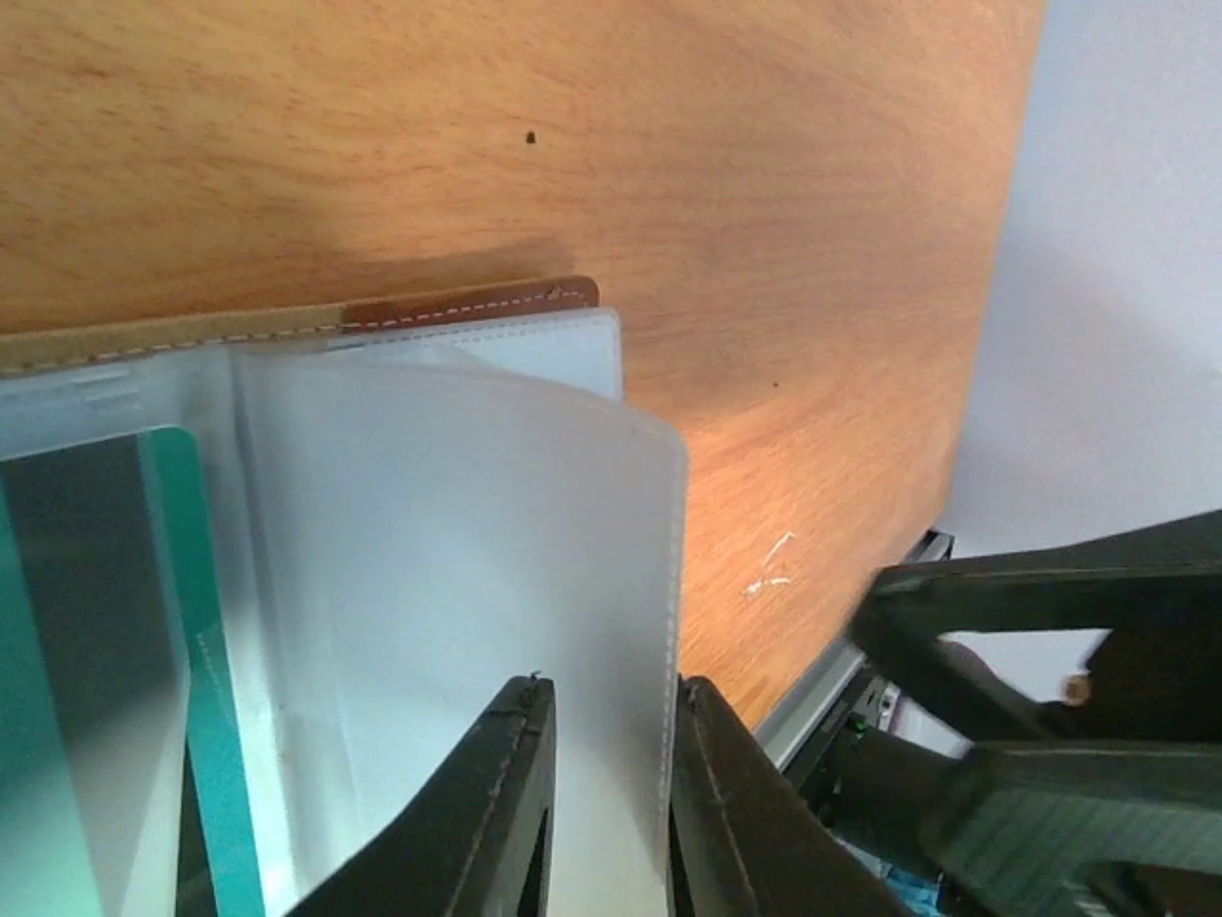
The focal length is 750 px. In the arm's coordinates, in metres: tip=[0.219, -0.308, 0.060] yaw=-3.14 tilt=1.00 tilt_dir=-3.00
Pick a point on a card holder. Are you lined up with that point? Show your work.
Card holder: at (447, 514)
Spot straight below the gripper: (609, 717)
Offset right in the picture ≈ -0.001 m
Offset up in the picture ≈ 0.022 m
Picture right, in the arm's axes = (cos(yaw), sin(yaw)) = (cos(-3.14), sin(-3.14)) = (-1.000, -0.002)
Picture up, in the arm's axes = (-sin(yaw), cos(yaw)) = (0.002, -1.000)
Move = offset right × picture right + offset up × picture up = -0.001 × (-1.000, -0.002) + 0.022 × (0.002, -1.000) = (0.001, -0.022) m
New position = tip + move = (0.219, -0.308) + (0.001, -0.022) = (0.220, -0.330) m
Distance to move = √(0.001² + (-0.022)²) = 0.022 m
Lined up (within 0.02 m)? 0.022 ≥ 0.02, so no
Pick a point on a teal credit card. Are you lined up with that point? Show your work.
Teal credit card: at (125, 803)
Spot straight below the gripper: (609, 717)
Offset right in the picture ≈ -0.040 m
Offset up in the picture ≈ -0.006 m
Picture right, in the arm's axes = (cos(yaw), sin(yaw)) = (cos(-3.14), sin(-3.14)) = (-1.000, -0.002)
Picture up, in the arm's axes = (-sin(yaw), cos(yaw)) = (0.002, -1.000)
Move = offset right × picture right + offset up × picture up = -0.040 × (-1.000, -0.002) + (-0.006) × (0.002, -1.000) = (0.040, 0.006) m
New position = tip + move = (0.219, -0.308) + (0.040, 0.006) = (0.259, -0.302) m
Distance to move = √(0.040² + 0.006²) = 0.040 m
Lined up (within 0.02 m)? 0.040 ≥ 0.02, so no
